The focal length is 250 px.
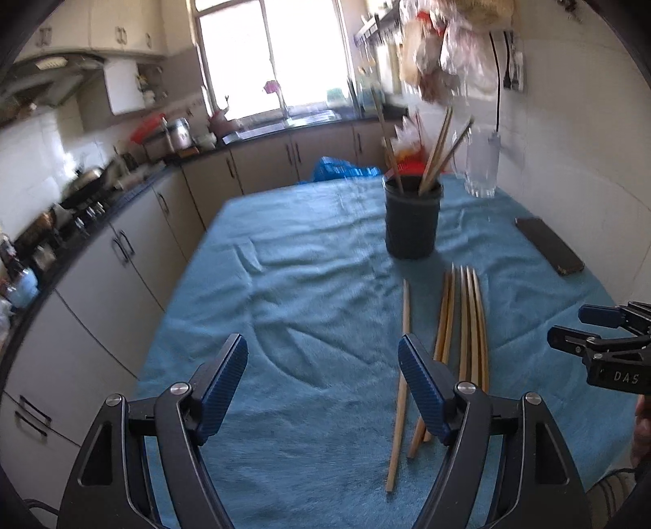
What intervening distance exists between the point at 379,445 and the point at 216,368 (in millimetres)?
157

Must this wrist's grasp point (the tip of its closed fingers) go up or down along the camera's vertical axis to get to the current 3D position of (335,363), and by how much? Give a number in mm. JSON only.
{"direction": "down", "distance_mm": 55}

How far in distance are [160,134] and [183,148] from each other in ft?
0.639

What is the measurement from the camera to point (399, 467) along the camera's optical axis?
0.476ft

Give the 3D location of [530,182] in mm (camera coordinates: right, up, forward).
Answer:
(577, 246, 487)

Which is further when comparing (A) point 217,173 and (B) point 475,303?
(A) point 217,173

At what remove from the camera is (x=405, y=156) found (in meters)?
1.142

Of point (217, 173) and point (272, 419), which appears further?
point (217, 173)

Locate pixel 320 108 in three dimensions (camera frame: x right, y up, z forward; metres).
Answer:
(-0.024, 1.249, 1.631)

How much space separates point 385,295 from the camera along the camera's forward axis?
29.6cm

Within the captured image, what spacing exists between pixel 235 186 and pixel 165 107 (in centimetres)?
108.7

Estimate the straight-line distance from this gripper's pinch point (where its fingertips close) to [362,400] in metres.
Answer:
0.111

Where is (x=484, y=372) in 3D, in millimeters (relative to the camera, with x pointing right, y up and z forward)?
(154, -97, 189)

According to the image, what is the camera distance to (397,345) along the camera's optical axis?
0.785 feet

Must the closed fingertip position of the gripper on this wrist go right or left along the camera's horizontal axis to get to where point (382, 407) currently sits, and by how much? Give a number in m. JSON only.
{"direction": "right", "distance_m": 0.051}

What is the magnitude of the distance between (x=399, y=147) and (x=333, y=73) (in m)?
1.032

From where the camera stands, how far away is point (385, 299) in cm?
29.1

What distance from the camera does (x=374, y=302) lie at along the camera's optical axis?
0.949 feet

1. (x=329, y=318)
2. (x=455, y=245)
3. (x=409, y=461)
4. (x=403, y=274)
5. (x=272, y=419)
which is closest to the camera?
(x=409, y=461)

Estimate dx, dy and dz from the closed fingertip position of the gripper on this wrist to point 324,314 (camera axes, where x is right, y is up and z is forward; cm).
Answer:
(0.2, -1.5, 15.3)

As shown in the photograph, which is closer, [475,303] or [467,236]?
[475,303]

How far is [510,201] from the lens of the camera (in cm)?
44.6

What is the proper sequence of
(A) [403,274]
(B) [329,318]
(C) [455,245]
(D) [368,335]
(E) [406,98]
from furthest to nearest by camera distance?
(E) [406,98]
(C) [455,245]
(A) [403,274]
(B) [329,318]
(D) [368,335]

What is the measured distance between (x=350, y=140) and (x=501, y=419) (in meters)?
1.502

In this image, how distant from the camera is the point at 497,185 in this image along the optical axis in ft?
2.113

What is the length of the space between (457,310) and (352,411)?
164 mm

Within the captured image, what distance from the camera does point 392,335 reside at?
0.823 feet
